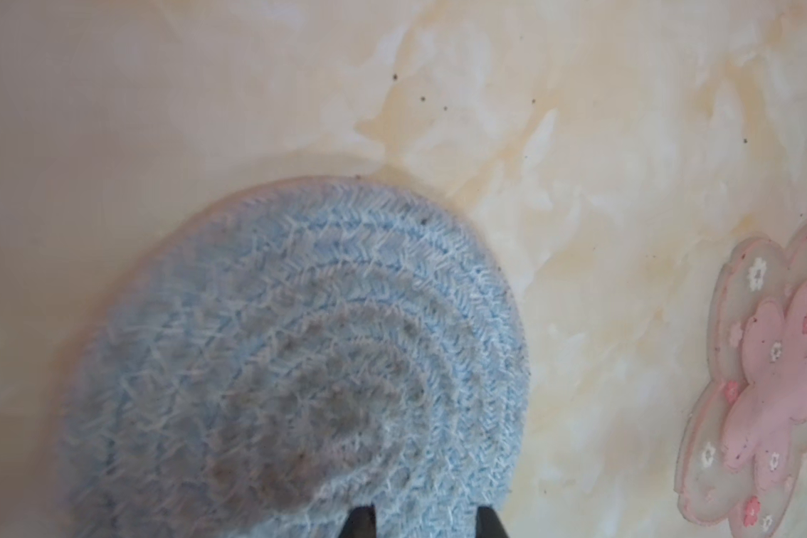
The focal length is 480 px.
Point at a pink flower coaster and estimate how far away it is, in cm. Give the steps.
Location: (758, 420)
Endpoints: (733, 536), (800, 228)
Apparent span = √((800 − 733)² + (536 − 228)²) = 315 px
Actual span ≈ 14.2 cm
Depth = focal length × actual span / apparent span = 480 × 14.2 / 315 = 21.6 cm
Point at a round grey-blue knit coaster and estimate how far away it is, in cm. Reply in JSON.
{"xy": [302, 369], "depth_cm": 10.6}
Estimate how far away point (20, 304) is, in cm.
7.9
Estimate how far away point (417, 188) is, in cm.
11.6
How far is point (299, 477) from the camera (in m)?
0.109
